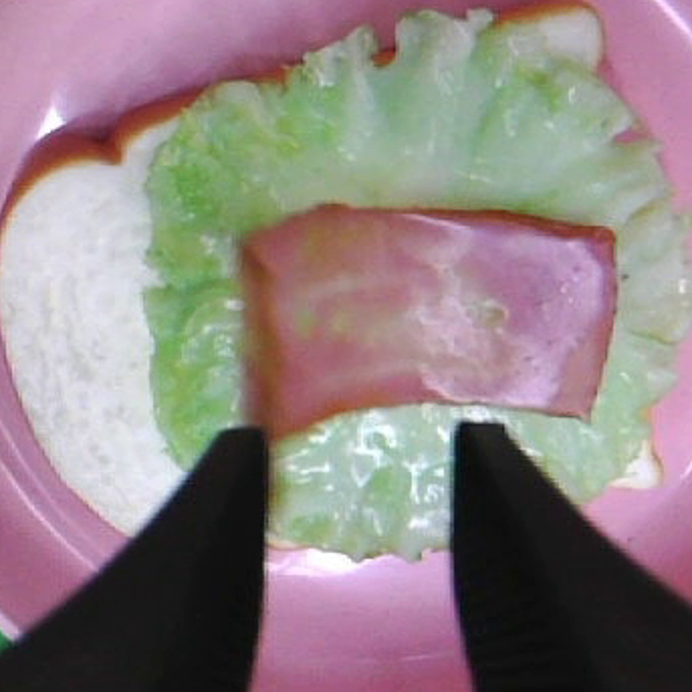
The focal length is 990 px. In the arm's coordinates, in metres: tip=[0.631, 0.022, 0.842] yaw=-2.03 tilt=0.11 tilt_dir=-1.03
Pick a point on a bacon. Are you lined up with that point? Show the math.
Bacon: pixel (378, 307)
Where the gripper would land: (322, 294)
Offset right in the picture ≈ 0.012 m
Offset up in the picture ≈ -0.003 m
Picture right, in the arm's axes = (cos(yaw), sin(yaw)) = (cos(-2.03), sin(-2.03)) = (-0.443, -0.896)
Picture up, in the arm's axes = (-sin(yaw), cos(yaw)) = (0.896, -0.443)
Move = offset right × picture right + offset up × picture up = 0.012 × (-0.443, -0.896) + (-0.003) × (0.896, -0.443) = (-0.008, -0.009) m
Target = tip + move = (0.631, 0.022) + (-0.008, -0.009) = (0.623, 0.013) m
Length of the move = √((-0.008)² + (-0.009)²) = 0.012 m
Lined up (within 0.02 m)? 0.012 < 0.02, so yes
